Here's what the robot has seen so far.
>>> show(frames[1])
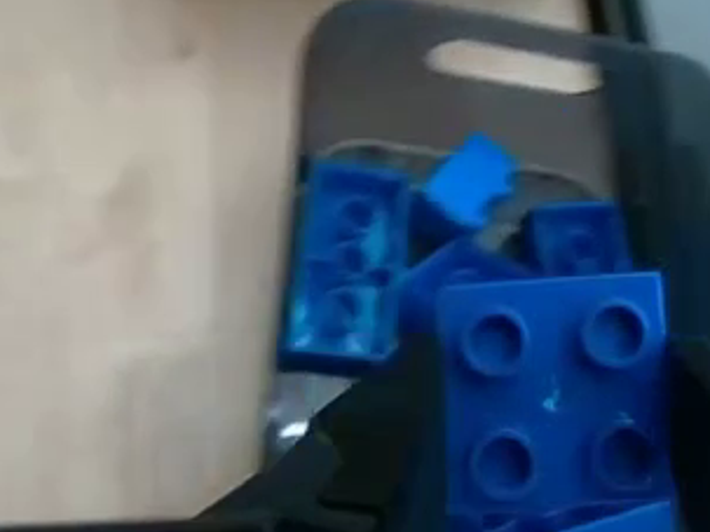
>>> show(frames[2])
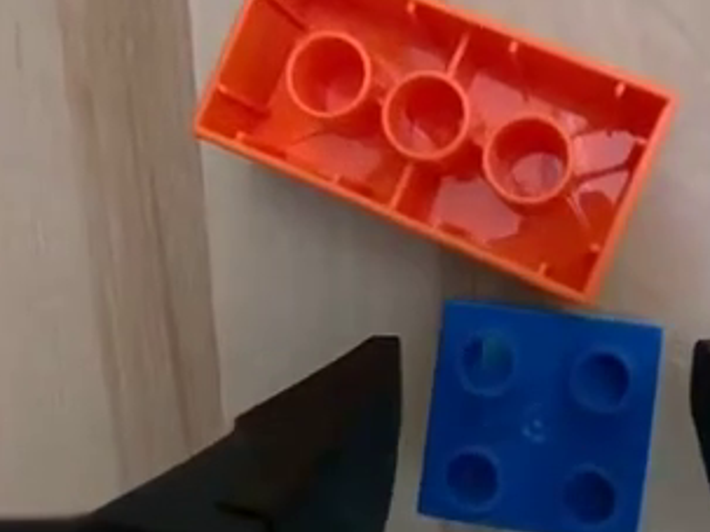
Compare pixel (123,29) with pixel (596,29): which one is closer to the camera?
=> Pixel (596,29)
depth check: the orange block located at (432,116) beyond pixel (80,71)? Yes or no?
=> No
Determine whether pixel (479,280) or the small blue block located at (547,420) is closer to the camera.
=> The small blue block located at (547,420)
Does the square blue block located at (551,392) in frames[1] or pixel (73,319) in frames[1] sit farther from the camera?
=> Pixel (73,319) in frames[1]
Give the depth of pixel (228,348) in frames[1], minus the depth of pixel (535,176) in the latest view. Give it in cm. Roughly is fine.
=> 16 centimetres
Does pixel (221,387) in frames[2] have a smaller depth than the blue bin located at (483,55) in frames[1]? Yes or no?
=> Yes
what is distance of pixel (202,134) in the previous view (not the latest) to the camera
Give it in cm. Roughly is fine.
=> 29 centimetres
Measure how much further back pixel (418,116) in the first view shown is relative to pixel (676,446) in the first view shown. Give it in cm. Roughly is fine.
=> 17 centimetres
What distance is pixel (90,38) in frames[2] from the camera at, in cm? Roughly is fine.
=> 15 centimetres
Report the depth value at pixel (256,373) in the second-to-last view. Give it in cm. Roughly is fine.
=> 27 centimetres
